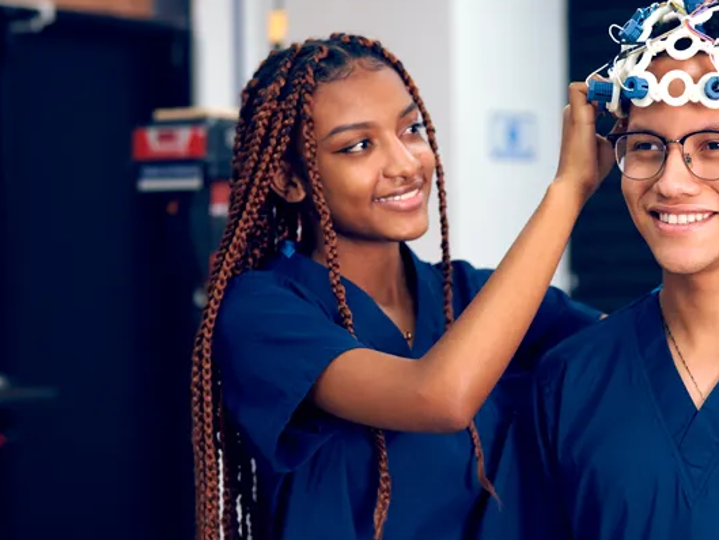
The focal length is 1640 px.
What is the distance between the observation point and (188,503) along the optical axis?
5.48 meters

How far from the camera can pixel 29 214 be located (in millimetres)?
5065

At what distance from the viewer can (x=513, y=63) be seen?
5316mm

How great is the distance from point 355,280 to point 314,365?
0.63 ft

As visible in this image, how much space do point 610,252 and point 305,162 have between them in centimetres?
378

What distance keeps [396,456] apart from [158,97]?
3834 mm

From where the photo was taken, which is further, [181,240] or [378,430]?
[181,240]

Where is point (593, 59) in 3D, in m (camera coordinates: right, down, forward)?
(0.79, -0.72, 5.55)

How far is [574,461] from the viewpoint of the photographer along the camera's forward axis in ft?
5.23

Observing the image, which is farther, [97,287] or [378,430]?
[97,287]

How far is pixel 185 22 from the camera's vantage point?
539cm

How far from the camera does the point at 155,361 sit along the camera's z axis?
543cm

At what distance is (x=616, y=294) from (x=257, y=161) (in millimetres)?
3778

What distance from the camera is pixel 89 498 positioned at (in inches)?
206

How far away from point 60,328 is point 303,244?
3356 mm

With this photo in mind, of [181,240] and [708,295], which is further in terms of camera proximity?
[181,240]

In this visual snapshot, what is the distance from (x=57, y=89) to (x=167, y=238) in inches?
30.8

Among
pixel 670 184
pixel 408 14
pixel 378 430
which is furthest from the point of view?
pixel 408 14

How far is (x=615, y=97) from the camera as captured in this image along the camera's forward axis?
1561 millimetres

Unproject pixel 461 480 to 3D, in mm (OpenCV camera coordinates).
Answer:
(110, 228, 1760)

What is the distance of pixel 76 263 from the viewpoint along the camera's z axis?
5203 millimetres

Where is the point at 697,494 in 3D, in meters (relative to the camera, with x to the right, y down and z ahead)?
(0.32, 0.21, 1.50)

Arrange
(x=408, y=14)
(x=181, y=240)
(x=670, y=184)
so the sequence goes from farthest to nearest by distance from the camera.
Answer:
(x=408, y=14), (x=181, y=240), (x=670, y=184)
